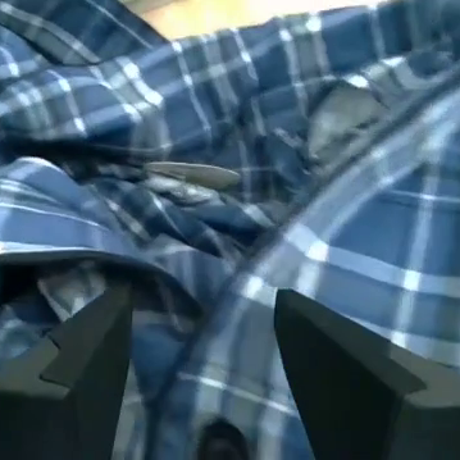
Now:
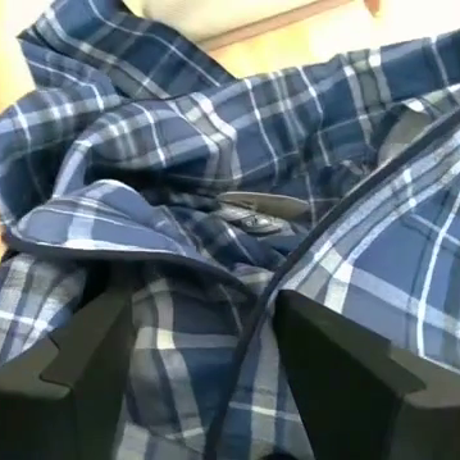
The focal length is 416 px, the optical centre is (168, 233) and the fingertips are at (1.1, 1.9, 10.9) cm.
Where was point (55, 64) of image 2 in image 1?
out of view
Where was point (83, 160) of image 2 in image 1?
out of view
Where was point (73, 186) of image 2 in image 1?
out of view
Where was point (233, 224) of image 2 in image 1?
[161, 195]
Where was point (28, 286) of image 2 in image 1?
out of view
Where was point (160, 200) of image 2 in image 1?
[87, 171]
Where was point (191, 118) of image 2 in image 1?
[115, 85]
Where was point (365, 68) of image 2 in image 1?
[303, 33]
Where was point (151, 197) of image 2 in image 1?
[78, 169]
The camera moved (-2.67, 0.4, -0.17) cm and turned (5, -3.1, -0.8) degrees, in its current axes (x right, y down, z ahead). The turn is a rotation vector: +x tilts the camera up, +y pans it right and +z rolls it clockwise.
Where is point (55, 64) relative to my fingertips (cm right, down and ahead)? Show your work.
In image 1: out of view, so can't triangulate
Depth by eye: about 24.2 cm
Right of the camera = (x - centre x) * depth / focal length = (55 - 168) * 24.2 / 416 = -6.6 cm
Down from the camera = (y - centre y) * depth / focal length = (64 - 233) * 24.2 / 416 = -9.8 cm
Offset = (right, down, depth) - fingertips = (-6.6, -9.8, 24.2) - (1.1, 1.9, 10.9) = (-7.7, -11.7, 13.3) cm
Between the fingers? no
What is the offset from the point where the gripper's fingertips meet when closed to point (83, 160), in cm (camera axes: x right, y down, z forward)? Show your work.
In image 1: out of view, so can't triangulate
Depth by eye: about 17.8 cm
Right of the camera = (x - centre x) * depth / focal length = (83 - 168) * 17.8 / 416 = -3.6 cm
Down from the camera = (y - centre y) * depth / focal length = (160 - 233) * 17.8 / 416 = -3.1 cm
Offset = (right, down, depth) - fingertips = (-3.6, -3.1, 17.8) - (1.1, 1.9, 10.9) = (-4.7, -5.0, 6.9) cm
Between the fingers? no
